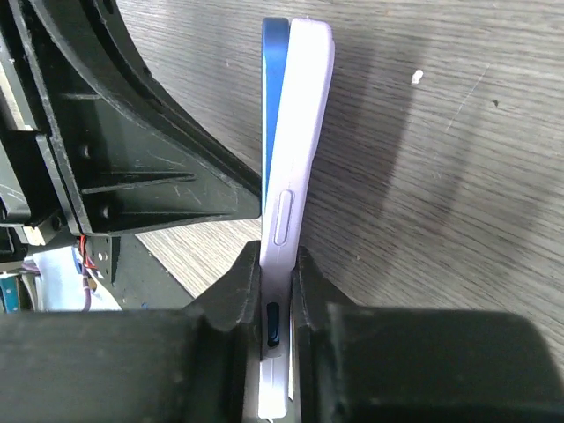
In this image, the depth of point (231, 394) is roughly 62mm.
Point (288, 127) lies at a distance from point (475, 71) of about 70mm.
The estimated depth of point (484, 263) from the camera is 122mm.
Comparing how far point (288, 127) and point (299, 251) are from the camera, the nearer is point (288, 127).
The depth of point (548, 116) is 103mm.
